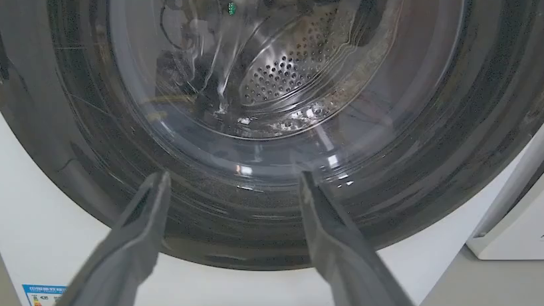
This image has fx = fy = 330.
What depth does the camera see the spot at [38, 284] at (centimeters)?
About 39.0 centimeters

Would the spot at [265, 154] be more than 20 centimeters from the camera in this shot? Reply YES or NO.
YES

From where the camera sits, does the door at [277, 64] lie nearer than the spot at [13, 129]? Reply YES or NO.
NO

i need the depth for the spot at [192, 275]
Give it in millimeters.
About 419 millimeters

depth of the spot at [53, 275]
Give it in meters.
About 0.384 meters

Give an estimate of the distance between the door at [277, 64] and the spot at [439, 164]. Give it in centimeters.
About 19.4 centimeters

